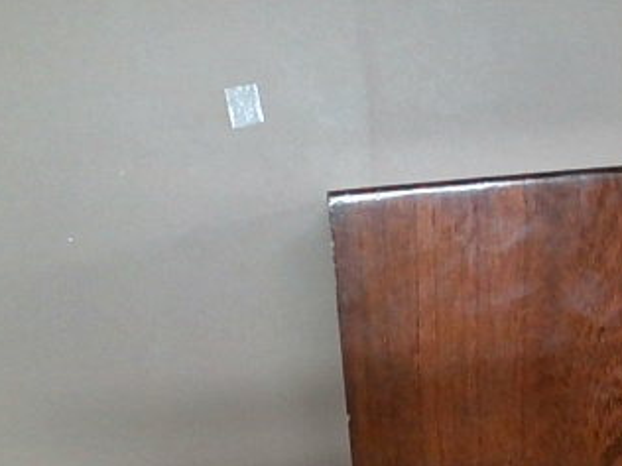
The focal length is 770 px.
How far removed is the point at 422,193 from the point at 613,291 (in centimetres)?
10.6

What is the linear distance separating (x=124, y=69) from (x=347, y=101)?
16.7 centimetres

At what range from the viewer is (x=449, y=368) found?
1.221 feet

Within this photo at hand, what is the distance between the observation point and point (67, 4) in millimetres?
585

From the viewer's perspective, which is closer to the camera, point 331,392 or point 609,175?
point 609,175

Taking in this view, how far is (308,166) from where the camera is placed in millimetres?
583

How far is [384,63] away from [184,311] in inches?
9.48

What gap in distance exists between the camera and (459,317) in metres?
0.372

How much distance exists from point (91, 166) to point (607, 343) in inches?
15.54

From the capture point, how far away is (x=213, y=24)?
0.583 m

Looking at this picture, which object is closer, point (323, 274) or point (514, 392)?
point (514, 392)

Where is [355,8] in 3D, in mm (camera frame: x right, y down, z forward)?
(33, -164, 579)

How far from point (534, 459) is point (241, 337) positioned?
27.4 centimetres

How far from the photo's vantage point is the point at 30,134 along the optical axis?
58.9cm

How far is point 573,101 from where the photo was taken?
0.576m

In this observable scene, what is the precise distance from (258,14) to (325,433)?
32.1 centimetres

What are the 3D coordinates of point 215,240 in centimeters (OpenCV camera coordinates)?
(-7.2, 0.7, 58.6)

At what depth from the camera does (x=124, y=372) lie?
1.939 ft

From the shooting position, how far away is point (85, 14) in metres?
0.585

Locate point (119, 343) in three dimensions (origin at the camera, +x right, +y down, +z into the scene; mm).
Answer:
(-148, 86, 591)
